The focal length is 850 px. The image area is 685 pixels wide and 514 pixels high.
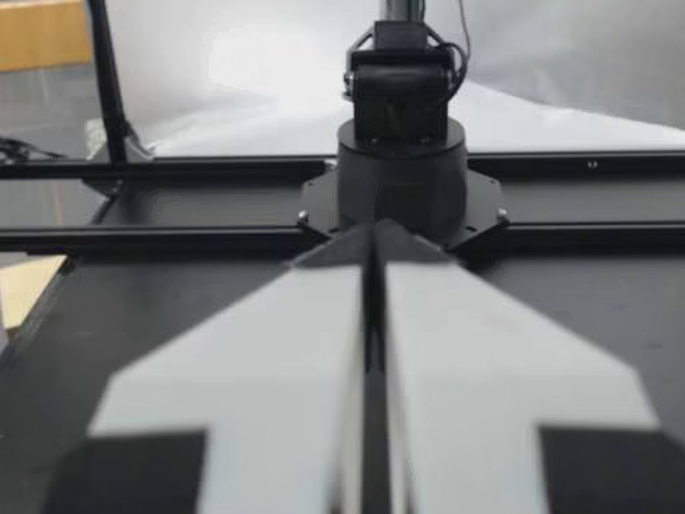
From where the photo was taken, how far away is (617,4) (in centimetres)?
111.0

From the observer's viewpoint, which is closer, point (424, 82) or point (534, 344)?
point (534, 344)

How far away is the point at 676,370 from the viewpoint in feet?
2.036

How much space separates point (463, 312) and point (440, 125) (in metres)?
0.585

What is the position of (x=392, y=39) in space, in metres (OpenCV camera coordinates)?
(0.037, -0.162, 0.633)

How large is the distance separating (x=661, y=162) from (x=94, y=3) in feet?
2.164

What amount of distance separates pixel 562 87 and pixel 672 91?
0.146m

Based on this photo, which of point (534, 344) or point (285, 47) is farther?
point (285, 47)

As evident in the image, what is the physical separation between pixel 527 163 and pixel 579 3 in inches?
12.07

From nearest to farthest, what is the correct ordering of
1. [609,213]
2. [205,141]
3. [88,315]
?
[88,315], [609,213], [205,141]

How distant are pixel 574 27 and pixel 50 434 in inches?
34.35

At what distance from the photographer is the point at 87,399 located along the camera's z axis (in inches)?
24.39

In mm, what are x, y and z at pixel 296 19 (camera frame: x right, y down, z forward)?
(-60, -310, 1113)

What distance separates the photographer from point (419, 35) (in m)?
0.632

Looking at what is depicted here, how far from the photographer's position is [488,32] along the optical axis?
1.192 m

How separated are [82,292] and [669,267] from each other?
1.715ft

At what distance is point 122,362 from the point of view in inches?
25.97

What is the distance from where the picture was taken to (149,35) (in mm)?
1081

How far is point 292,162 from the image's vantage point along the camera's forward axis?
97.0 cm

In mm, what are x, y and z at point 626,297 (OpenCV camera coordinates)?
(239, 34, 712)

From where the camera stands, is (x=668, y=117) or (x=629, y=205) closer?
(x=629, y=205)

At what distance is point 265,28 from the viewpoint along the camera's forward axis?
3.642 ft

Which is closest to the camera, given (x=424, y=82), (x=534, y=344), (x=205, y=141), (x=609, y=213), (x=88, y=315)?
(x=534, y=344)
